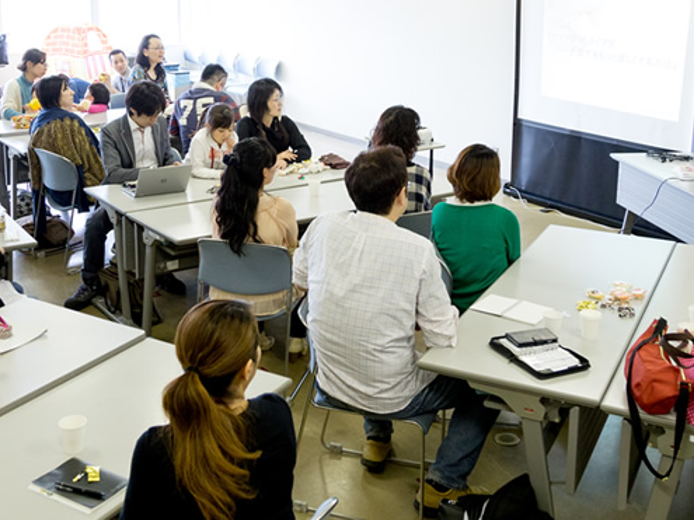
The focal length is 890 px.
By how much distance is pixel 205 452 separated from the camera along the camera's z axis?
5.76 feet

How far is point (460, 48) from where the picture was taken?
27.1 ft

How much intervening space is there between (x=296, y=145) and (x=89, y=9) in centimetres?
822

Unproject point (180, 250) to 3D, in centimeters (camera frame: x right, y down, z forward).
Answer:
(-87, -5, 459)

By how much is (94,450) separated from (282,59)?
955 cm

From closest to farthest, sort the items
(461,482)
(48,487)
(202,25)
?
(48,487), (461,482), (202,25)

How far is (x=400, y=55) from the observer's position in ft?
30.0

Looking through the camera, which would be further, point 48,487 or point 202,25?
point 202,25

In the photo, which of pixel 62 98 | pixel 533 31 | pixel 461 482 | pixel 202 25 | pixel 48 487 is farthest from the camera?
pixel 202 25

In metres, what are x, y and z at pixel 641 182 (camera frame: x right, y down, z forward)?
(1.89, -0.50, 5.74)

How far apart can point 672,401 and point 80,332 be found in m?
1.86

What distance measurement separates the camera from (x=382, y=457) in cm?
347

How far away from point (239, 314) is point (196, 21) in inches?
477

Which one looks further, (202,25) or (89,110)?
(202,25)

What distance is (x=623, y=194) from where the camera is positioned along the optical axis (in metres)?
6.06

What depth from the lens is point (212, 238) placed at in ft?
13.0

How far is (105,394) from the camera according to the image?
2576mm

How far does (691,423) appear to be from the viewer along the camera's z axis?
2.46 m

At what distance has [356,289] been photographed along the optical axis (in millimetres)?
2841

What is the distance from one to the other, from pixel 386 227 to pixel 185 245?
2.00 meters

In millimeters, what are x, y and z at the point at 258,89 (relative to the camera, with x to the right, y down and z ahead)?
(-552, -1067, 5524)

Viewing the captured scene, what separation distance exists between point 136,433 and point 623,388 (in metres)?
1.43
